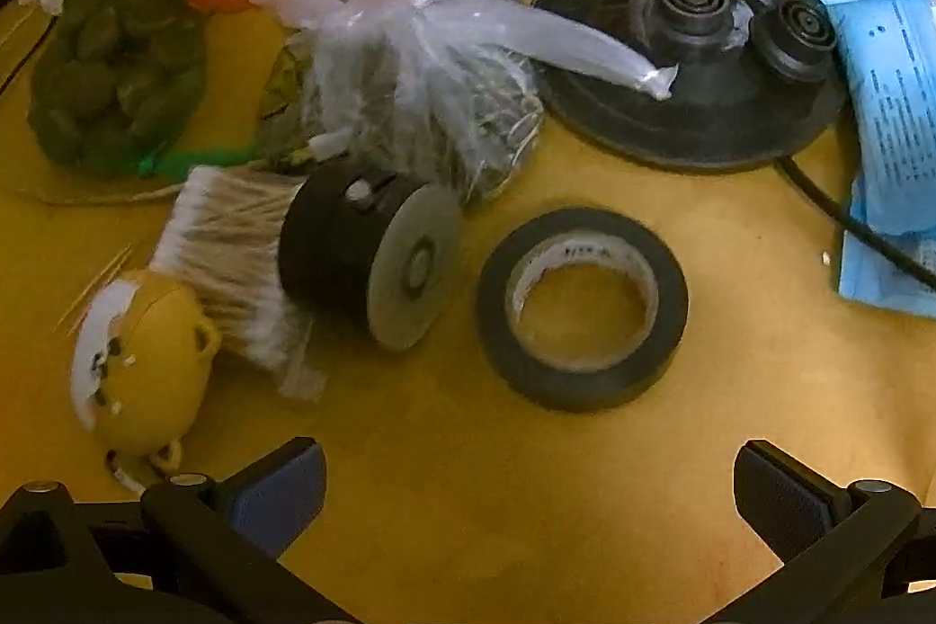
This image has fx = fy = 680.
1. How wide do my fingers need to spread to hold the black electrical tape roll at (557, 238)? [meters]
0.071 meters
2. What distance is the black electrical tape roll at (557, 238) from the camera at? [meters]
0.240 meters
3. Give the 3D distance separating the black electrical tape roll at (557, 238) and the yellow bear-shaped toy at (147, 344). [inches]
5.9 inches
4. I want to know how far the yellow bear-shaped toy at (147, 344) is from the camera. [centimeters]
20.2 centimeters
